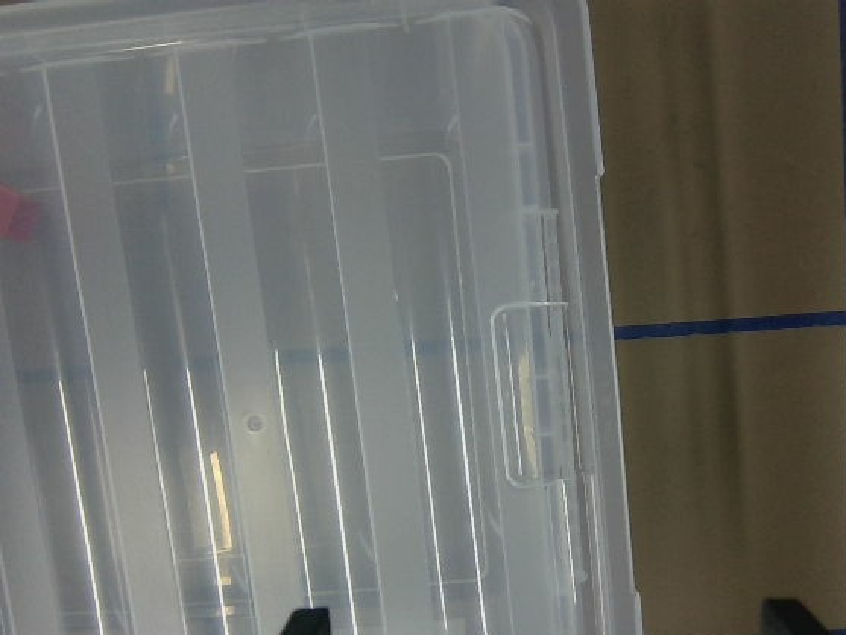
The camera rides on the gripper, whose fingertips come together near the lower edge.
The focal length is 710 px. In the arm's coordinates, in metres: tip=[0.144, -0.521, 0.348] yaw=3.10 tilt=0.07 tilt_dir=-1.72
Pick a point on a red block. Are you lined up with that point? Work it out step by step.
Red block: at (18, 211)
Going straight down, the gripper lands at: (504, 425)
Offset right in the picture ~ -0.299 m
Offset up in the picture ~ 0.149 m
Picture right, in the arm's axes = (cos(yaw), sin(yaw)) = (cos(3.10), sin(3.10)) = (-0.999, 0.042)
Picture up, in the arm's axes = (-sin(yaw), cos(yaw)) = (-0.042, -0.999)
Move = offset right * picture right + offset up * picture up = -0.299 * (-0.999, 0.042) + 0.149 * (-0.042, -0.999) = (0.292, -0.161) m
Goal = tip + move = (0.144, -0.521) + (0.292, -0.161) = (0.436, -0.682) m
Distance to move = sqrt(0.292**2 + (-0.161)**2) = 0.333 m
Lined up (within 0.02 m)? 0.333 >= 0.02, so no
